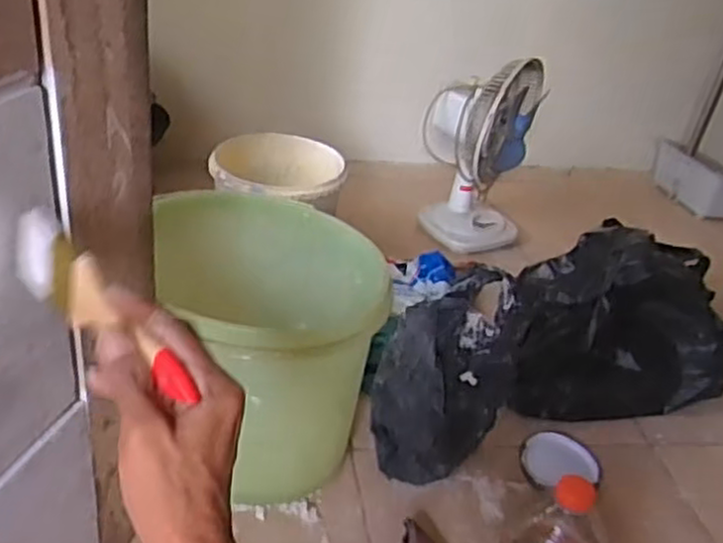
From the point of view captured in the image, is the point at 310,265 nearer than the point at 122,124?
No

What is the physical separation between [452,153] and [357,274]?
596mm

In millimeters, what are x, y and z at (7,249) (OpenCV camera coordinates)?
(-225, -14, 469)

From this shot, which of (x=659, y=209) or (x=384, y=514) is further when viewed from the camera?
(x=659, y=209)

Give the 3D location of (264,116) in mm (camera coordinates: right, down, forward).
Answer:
(-206, -330, 1609)

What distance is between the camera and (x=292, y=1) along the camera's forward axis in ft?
5.091

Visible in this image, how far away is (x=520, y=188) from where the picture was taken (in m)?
1.930

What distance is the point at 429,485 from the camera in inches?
36.24

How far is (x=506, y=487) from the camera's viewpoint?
36.98 inches

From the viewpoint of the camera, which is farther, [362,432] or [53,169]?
[362,432]

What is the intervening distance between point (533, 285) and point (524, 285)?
0.050ft

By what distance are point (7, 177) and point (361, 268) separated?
0.484 metres

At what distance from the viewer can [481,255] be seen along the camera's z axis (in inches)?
58.31

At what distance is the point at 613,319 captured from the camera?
3.573 ft

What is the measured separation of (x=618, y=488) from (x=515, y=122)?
0.687 m

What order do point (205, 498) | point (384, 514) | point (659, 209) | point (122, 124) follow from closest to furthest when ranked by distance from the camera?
point (205, 498), point (122, 124), point (384, 514), point (659, 209)

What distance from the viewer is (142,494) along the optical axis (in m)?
0.365

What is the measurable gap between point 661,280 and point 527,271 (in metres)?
0.220

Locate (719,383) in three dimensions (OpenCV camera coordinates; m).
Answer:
(0.504, 0.159, 1.113)

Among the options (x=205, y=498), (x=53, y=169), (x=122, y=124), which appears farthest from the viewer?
(x=122, y=124)

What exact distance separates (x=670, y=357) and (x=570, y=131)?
102.8 cm

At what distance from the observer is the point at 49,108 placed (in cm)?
47.6

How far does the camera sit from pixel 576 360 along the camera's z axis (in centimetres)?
107.8
